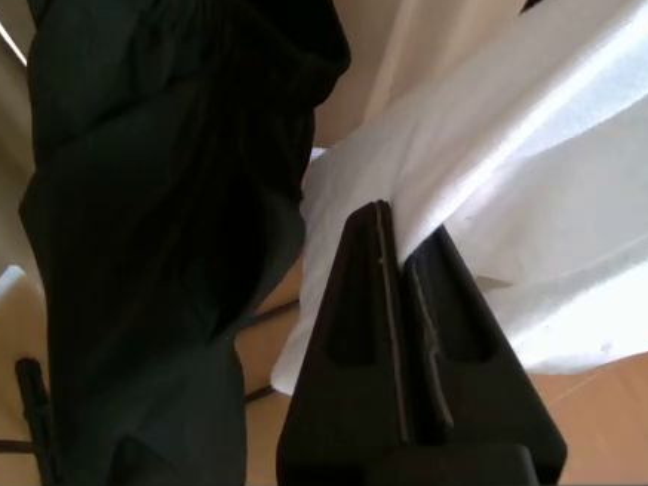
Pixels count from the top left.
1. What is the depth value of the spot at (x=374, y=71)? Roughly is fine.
Estimated at 105cm.
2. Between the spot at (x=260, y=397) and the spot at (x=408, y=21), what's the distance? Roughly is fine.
About 87cm.
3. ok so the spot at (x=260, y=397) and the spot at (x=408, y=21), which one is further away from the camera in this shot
I think the spot at (x=260, y=397).
